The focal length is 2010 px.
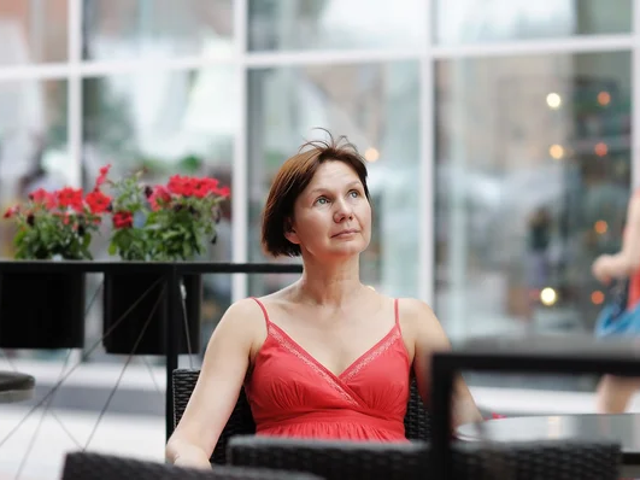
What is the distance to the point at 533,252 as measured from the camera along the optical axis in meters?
12.0

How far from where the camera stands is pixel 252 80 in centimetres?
1310

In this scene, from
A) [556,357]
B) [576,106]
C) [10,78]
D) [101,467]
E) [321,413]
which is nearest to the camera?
[556,357]

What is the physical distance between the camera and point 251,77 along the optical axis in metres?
13.1

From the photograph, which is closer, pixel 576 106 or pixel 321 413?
pixel 321 413

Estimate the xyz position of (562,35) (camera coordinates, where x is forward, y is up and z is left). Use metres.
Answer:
(11.86, 1.21, -1.43)

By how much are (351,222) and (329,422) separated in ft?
1.40

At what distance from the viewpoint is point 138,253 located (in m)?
7.15

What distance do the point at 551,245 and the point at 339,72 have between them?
1.81 m

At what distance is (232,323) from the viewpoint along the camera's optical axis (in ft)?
13.9

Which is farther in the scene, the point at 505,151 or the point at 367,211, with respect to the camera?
the point at 505,151

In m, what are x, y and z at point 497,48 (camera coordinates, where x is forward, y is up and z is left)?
(12.09, 1.15, -1.07)

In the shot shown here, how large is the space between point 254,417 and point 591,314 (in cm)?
779

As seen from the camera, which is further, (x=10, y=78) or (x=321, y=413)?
(x=10, y=78)

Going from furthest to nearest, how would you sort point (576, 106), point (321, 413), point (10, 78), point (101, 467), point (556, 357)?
1. point (10, 78)
2. point (576, 106)
3. point (321, 413)
4. point (101, 467)
5. point (556, 357)

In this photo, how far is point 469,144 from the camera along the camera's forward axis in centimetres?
1223

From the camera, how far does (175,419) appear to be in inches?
173

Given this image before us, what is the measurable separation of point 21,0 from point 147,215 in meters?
7.22

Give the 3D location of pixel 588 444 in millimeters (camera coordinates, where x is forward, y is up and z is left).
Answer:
(2828, -287, -378)

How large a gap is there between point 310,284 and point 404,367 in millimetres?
280

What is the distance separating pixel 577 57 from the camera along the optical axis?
1178cm

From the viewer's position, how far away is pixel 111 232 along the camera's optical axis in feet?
23.9

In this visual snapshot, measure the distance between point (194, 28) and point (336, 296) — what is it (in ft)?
30.2
